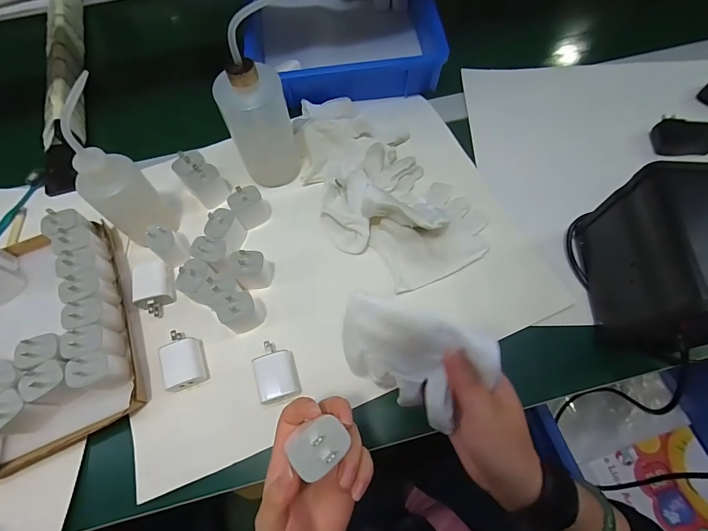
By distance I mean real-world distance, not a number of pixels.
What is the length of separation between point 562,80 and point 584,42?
2.402 feet

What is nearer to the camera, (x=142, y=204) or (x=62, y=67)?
(x=142, y=204)

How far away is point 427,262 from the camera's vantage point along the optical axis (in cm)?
46.8

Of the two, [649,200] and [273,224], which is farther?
[273,224]

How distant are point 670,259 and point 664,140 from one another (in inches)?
11.34

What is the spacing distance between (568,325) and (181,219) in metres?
0.499

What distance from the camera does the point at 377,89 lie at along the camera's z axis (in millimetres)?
581

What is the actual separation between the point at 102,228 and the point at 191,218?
10.5 cm

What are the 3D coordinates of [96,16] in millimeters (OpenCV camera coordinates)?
(-508, -491, 742)

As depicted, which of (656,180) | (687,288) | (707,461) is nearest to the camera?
(687,288)

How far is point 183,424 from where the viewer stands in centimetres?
41.7

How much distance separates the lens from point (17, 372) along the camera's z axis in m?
0.367

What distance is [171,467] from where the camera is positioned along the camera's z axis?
1.288 feet

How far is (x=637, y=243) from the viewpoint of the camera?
369 millimetres

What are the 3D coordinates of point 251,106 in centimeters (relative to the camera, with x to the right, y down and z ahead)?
(-11.3, -17.5, 41.3)

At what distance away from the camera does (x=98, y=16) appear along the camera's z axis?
2.438 feet

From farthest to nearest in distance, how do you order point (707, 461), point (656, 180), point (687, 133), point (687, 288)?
1. point (707, 461)
2. point (687, 133)
3. point (656, 180)
4. point (687, 288)

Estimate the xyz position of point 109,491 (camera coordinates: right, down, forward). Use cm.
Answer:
(-24.4, 22.5, 37.5)

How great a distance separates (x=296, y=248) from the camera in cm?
50.0

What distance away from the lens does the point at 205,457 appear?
407 millimetres

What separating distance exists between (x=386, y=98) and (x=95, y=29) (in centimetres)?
62.4

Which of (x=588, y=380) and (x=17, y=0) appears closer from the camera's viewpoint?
(x=588, y=380)

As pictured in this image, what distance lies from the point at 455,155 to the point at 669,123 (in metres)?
0.301
